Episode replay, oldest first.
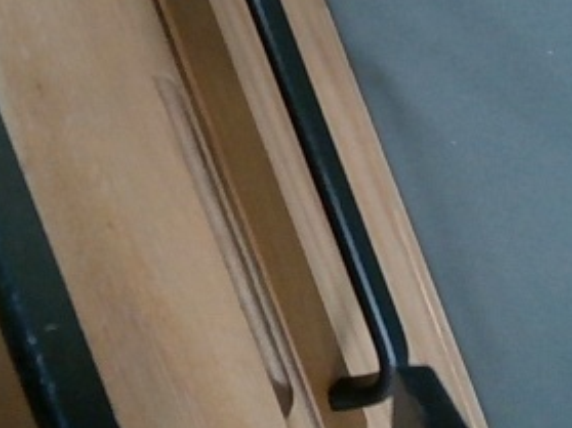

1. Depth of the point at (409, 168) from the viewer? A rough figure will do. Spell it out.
forty centimetres
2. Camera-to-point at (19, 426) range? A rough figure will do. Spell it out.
sixteen centimetres
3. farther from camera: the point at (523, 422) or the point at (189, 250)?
the point at (523, 422)
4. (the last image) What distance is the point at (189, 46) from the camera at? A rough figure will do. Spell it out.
twenty-six centimetres
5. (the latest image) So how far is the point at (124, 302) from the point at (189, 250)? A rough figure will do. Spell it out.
three centimetres
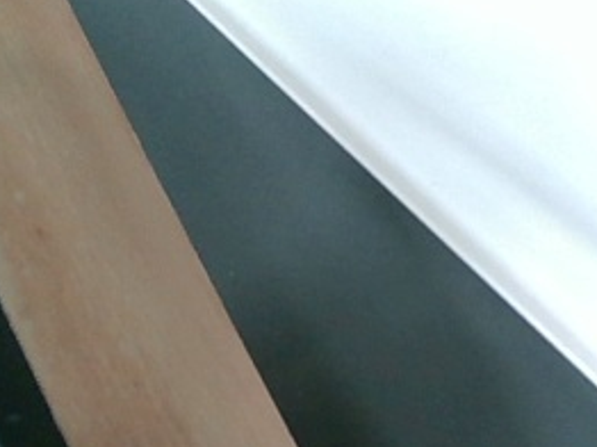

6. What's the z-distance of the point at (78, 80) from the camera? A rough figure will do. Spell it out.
twenty-seven centimetres
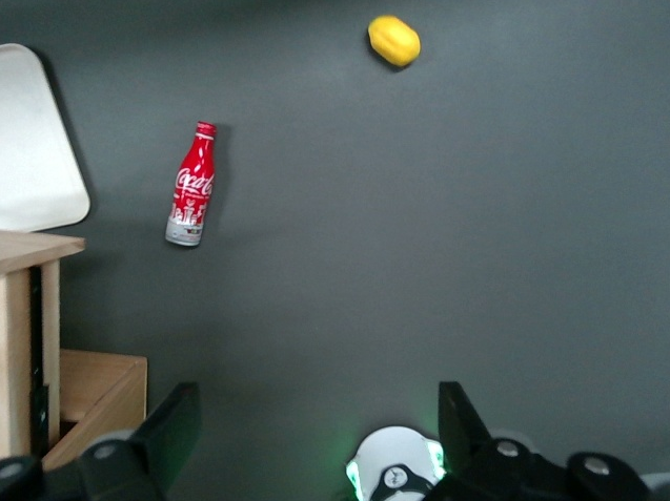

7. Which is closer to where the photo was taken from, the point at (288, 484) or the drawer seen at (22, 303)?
the drawer seen at (22, 303)
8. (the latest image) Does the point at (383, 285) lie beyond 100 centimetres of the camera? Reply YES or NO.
NO
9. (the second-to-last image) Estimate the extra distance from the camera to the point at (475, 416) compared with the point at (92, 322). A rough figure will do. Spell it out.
seventeen centimetres
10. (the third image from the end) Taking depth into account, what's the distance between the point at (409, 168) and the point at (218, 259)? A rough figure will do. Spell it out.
eighteen centimetres
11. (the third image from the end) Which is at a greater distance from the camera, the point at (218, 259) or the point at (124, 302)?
the point at (218, 259)
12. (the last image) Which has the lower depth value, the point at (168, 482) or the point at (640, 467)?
the point at (168, 482)
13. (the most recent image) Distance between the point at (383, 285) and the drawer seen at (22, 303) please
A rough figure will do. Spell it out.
fifty centimetres
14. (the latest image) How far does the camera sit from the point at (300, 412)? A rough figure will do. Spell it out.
seventy-six centimetres
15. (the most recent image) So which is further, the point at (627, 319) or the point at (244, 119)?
the point at (627, 319)
